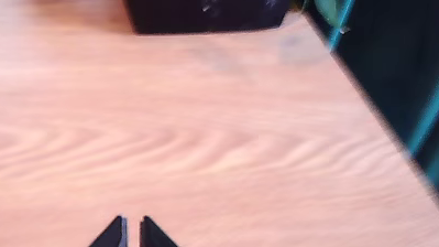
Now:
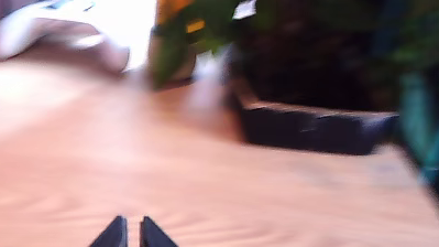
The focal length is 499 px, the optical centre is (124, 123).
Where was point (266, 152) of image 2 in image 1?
[165, 40]
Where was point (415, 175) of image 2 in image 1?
[325, 44]
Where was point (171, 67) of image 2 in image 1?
out of view
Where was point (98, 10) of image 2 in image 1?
out of view
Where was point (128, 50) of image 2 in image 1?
out of view
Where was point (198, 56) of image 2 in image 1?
out of view
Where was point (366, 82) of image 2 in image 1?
out of view
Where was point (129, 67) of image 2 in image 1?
out of view
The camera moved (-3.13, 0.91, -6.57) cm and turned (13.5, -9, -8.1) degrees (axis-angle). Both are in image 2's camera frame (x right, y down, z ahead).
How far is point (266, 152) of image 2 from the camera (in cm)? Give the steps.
Same point in image 1: (165, 40)
Lens distortion: small
With the camera's turn undone = (165, 40) rotated by (-13.5, 9, 8.1) degrees = (248, 170)
Shift in x = 248 - 266 = -18 px
Pixels from centre = 248 - 124 = 124 px
Depth = (focal length * move right - pixels from centre * move ahead) / shift = (499 * (-3.13) - 124 * (-6.57)) / (-18) = (-1561.87 - (-814.68)) / (-18) = -747.19 / (-18) = 41.5 cm
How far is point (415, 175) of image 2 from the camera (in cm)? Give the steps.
Same point in image 1: (325, 44)
Lens distortion: small
With the camera's turn undone = (325, 44) rotated by (-13.5, 9, 8.1) degrees = (424, 198)
Shift in y = 198 - 175 = 23 px
Pixels from centre = 198 - 123 = 75 px
Depth = (focal length * move down - pixels from centre * move ahead) / shift = (499 * 0.91 - 75 * (-6.57)) / 23 = (454.09 - (-492.75)) / 23 = 946.84 / 23 = 41.2 cm
